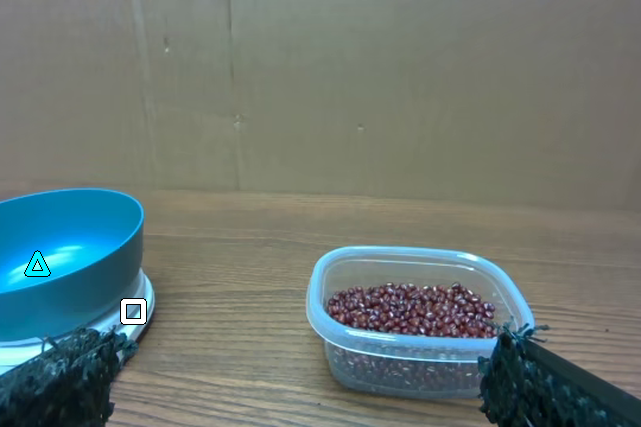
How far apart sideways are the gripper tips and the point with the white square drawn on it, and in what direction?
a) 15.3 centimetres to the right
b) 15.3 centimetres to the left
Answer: b
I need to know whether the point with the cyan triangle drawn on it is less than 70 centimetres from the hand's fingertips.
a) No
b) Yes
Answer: b
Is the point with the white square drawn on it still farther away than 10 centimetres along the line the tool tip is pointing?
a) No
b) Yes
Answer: b
